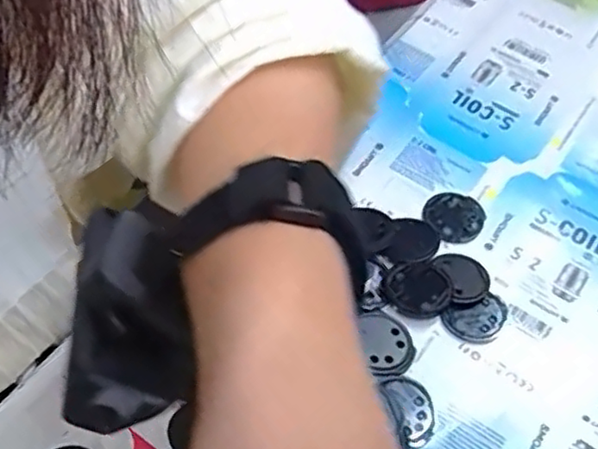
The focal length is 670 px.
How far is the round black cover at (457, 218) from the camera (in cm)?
33.4
